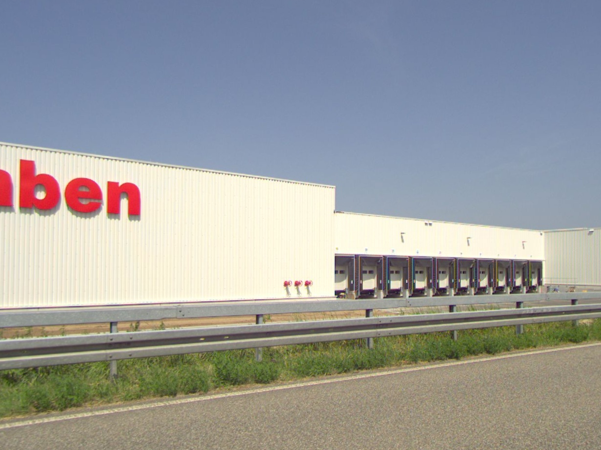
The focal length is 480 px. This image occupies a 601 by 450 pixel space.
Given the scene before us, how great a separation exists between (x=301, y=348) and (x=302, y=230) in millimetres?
23525

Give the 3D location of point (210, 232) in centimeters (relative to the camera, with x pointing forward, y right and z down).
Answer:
(2803, -528, 43)

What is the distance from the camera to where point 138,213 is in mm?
25607

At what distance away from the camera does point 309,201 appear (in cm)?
3257

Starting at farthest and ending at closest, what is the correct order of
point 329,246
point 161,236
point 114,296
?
point 329,246
point 161,236
point 114,296

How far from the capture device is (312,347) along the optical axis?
28.8 feet

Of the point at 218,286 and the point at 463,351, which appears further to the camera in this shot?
the point at 218,286

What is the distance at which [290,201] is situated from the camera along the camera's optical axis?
1245 inches

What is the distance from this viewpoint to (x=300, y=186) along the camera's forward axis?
3225 centimetres

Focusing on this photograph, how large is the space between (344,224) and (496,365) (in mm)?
42188

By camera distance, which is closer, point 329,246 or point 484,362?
point 484,362

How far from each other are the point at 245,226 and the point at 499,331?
69.5 ft

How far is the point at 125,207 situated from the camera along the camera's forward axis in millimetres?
25183

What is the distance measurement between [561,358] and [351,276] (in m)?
41.2

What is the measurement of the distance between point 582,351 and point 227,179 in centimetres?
2327

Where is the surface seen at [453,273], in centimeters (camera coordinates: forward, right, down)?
(5830, 1839, 567)

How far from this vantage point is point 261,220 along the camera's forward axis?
99.0ft

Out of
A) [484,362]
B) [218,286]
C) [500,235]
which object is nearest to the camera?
[484,362]

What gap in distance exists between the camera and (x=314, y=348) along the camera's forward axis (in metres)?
7.57

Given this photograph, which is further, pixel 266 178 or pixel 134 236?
pixel 266 178

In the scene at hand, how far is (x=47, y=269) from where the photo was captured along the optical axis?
74.7 ft

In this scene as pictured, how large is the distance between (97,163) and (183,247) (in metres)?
6.17

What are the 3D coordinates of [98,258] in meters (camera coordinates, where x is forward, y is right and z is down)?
(24.21, -10.32, 1.66)
